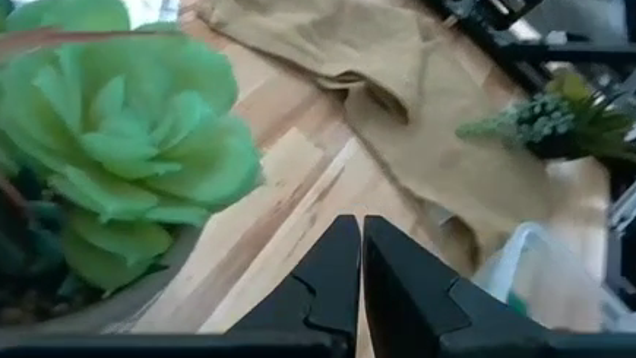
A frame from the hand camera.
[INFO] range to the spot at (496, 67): 25.1 inches
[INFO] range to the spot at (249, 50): 16.2 inches
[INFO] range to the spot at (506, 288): 13.0 inches
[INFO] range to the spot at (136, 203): 5.2 inches
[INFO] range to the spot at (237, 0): 17.0 inches
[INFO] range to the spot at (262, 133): 14.8 inches
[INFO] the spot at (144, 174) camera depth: 5.6 inches
